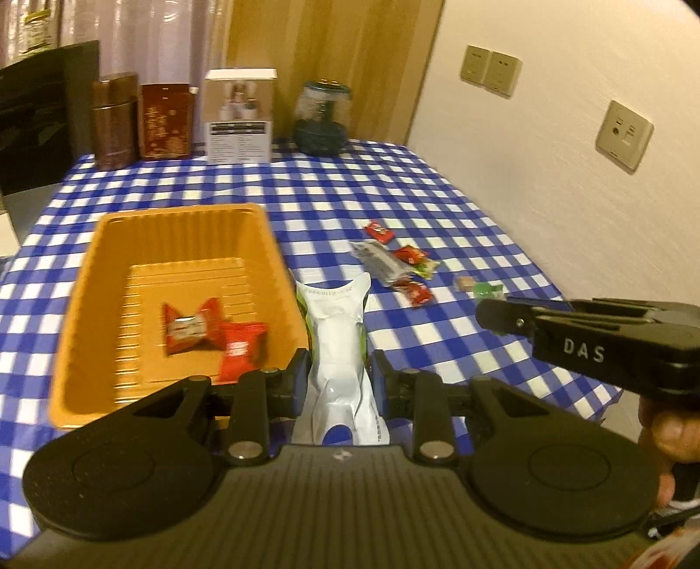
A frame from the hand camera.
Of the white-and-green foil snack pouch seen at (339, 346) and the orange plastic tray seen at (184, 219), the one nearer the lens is the white-and-green foil snack pouch.
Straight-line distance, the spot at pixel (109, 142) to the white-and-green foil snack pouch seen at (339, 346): 647 millimetres.
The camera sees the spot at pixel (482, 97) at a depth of 582 millimetres.
